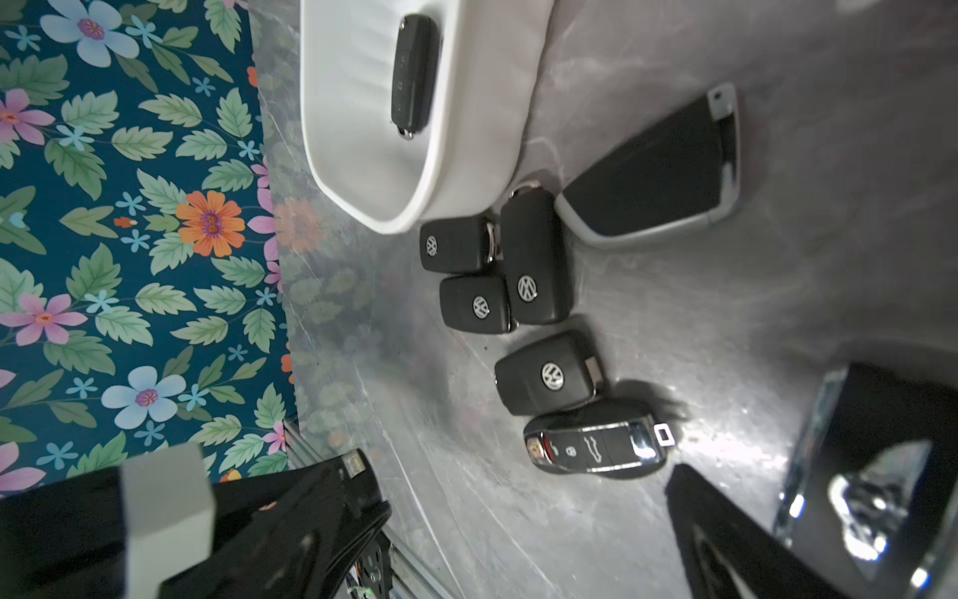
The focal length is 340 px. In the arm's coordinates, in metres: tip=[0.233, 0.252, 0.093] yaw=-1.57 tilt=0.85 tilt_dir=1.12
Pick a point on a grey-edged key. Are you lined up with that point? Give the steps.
Grey-edged key: pixel (659, 170)
Going straight down, the gripper lands at: (613, 402)
Offset right in the picture ≈ 0.013 m
Offset up in the picture ≈ 0.088 m
Picture right, in the arm's axes = (cos(yaw), sin(yaw)) = (cos(-1.57), sin(-1.57)) = (0.001, -1.000)
Picture up, in the arm's axes = (-sin(yaw), cos(yaw)) = (1.000, 0.001)
Move = offset right · picture right + offset up · picture up = 0.013 · (0.001, -1.000) + 0.088 · (1.000, 0.001) = (0.088, -0.013) m
Goal = tip + move = (0.233, 0.252) + (0.088, -0.013) = (0.321, 0.239) m
Distance to move = √(0.088² + (-0.013)²) = 0.089 m
Lined up (within 0.02 m)? 0.089 ≥ 0.02, so no
